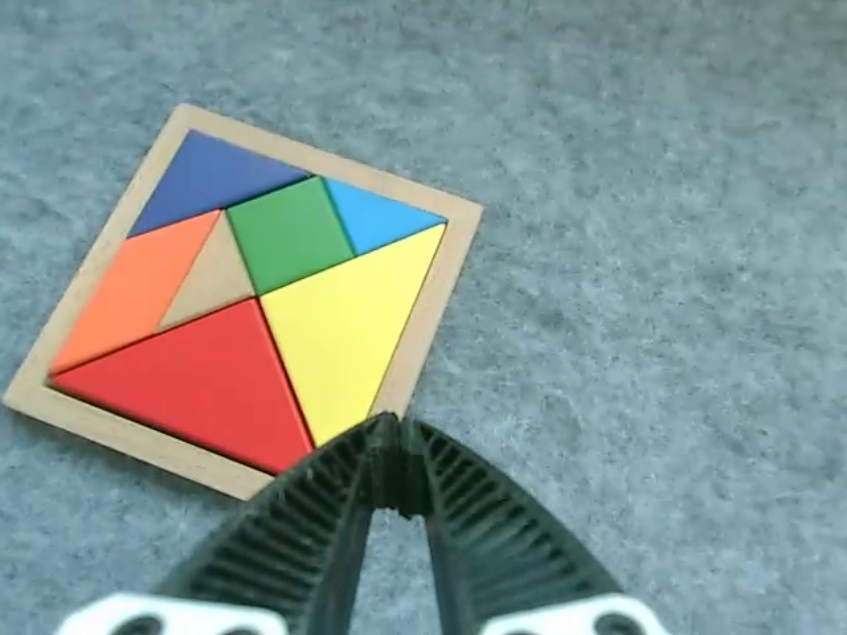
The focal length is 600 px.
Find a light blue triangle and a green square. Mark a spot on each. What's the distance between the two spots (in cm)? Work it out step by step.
Light blue triangle: pixel (375, 218), depth: about 21.1 cm
Green square: pixel (289, 232), depth: about 20.8 cm
Offset in the image plane: about 3.0 cm
Depth offset = 21.1 - 20.8 = 0.3 cm
Straight-line distance = sqrt(offset in the image plane^2 + depth offset^2) = sqrt(3.0^2 + 0.3^2) = 3.0 cm
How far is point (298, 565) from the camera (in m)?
0.09
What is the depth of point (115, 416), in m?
0.19
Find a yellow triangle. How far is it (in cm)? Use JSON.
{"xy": [336, 320], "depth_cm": 19.9}
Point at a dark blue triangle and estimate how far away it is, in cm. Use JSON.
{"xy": [213, 175], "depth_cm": 21.4}
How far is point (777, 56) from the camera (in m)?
0.25
